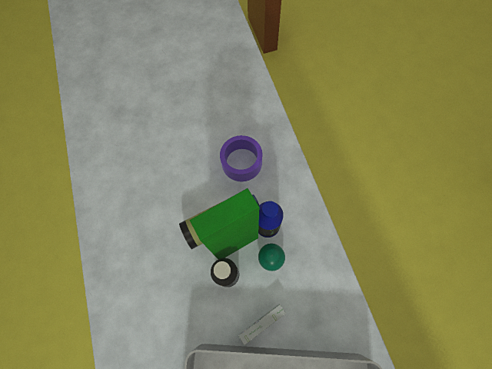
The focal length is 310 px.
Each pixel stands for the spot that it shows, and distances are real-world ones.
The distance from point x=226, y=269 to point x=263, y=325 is 0.145 m.
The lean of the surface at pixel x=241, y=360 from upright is 90°.
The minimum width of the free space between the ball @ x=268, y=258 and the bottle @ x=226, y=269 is 0.046 m.
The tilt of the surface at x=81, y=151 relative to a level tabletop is 0°.
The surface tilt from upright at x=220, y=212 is 90°.
